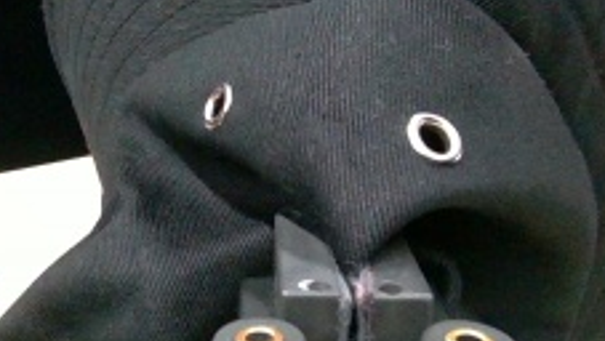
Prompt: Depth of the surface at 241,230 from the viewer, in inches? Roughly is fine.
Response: 4 inches from the camera.

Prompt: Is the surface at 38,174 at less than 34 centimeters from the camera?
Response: No

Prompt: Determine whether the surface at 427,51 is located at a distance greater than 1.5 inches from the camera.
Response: Yes

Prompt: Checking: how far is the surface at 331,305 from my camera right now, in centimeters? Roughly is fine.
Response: Around 8 centimeters.

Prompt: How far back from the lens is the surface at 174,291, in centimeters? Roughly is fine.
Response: The surface at 174,291 sits about 9 centimeters away.

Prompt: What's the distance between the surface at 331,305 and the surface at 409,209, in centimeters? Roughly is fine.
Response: My estimate is 2 centimeters.

